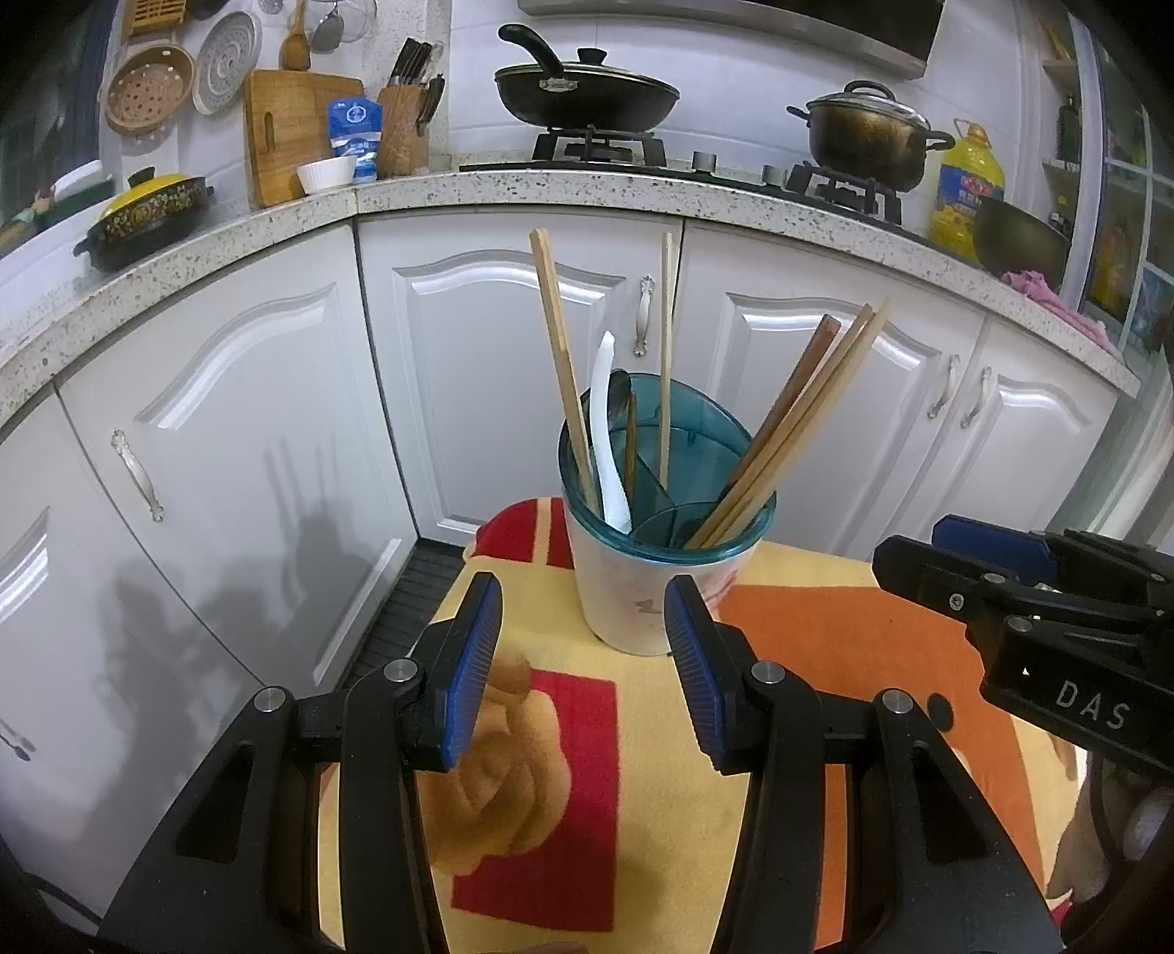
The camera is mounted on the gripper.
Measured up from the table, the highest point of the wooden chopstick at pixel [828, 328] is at 207 millimetres.
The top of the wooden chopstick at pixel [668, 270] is 219 millimetres above the table.
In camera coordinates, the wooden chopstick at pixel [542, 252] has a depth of 200 millimetres.
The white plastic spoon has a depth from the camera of 239 millimetres.
